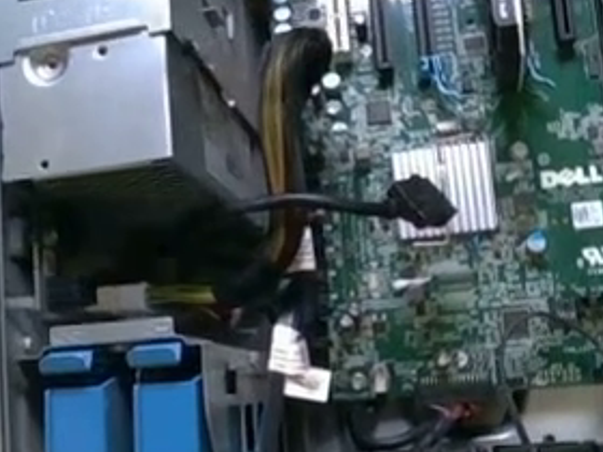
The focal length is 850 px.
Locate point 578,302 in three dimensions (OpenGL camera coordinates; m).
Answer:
(0.123, -0.035, -0.390)

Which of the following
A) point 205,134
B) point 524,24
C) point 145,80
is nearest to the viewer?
point 145,80

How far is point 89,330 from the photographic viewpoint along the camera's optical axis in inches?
11.10

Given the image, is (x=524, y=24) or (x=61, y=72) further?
(x=524, y=24)

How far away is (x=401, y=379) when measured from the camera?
1.304 ft

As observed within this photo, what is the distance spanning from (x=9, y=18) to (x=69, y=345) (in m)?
0.118

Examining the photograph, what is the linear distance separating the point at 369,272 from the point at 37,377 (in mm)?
174

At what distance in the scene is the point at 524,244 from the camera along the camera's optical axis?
1.305 ft

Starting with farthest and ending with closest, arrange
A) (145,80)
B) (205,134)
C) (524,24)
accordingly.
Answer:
(524,24) → (205,134) → (145,80)

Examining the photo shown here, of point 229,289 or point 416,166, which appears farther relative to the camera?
point 416,166

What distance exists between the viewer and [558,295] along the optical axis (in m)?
0.393

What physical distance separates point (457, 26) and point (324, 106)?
7.4 cm

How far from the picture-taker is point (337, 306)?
1.339 ft

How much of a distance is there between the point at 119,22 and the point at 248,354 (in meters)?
0.137

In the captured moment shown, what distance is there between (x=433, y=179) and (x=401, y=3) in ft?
0.301

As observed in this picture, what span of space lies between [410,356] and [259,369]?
0.084 m

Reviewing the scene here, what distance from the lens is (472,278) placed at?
0.400 m

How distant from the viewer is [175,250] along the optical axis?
417 millimetres

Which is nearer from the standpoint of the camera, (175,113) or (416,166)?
(175,113)

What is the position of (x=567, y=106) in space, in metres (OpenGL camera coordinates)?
(0.122, 0.054, -0.408)

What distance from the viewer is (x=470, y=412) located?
1.269 ft

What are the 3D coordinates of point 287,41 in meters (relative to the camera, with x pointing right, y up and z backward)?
(-0.006, 0.074, -0.349)

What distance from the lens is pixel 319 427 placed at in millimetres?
408
